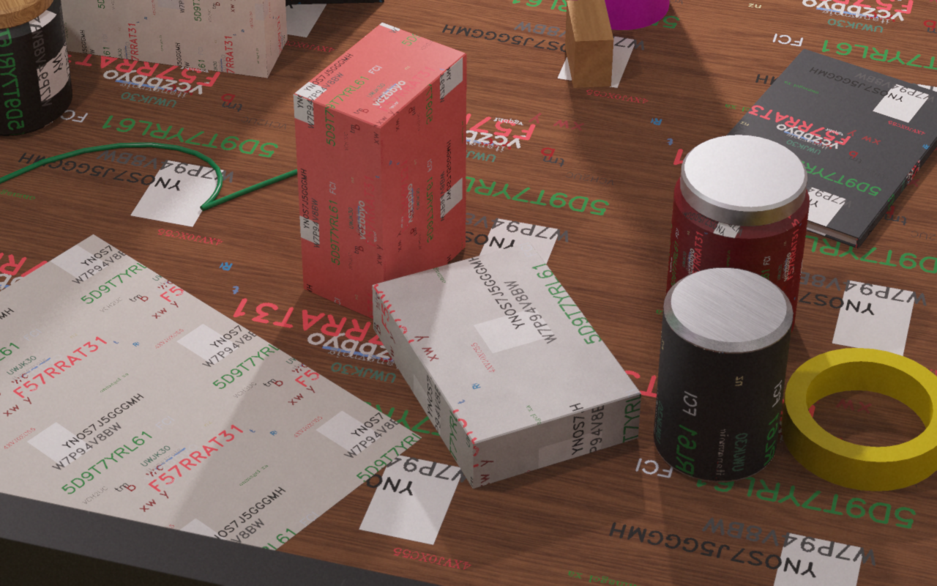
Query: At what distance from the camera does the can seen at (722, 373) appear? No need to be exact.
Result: 130cm
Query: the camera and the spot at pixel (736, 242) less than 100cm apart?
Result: no
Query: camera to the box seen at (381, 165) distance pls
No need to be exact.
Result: 138cm
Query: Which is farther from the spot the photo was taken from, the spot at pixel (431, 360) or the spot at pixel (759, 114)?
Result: the spot at pixel (759, 114)
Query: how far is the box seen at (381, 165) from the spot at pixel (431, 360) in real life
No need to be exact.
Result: 12cm
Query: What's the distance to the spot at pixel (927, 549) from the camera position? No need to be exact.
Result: 132cm
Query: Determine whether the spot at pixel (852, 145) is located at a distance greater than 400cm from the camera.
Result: no
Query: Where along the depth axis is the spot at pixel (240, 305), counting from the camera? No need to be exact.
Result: 148cm
